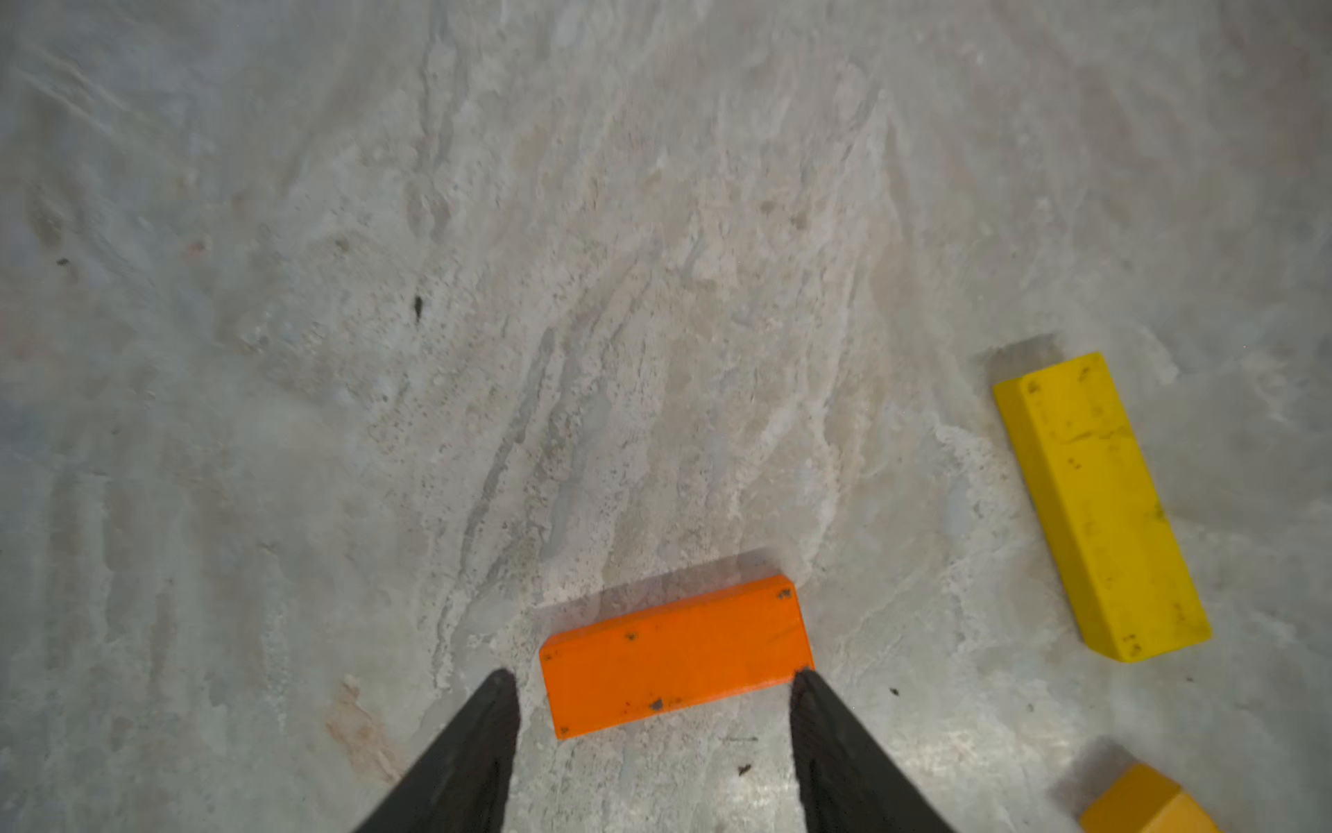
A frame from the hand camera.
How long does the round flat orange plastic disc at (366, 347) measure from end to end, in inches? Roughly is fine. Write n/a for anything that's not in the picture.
n/a
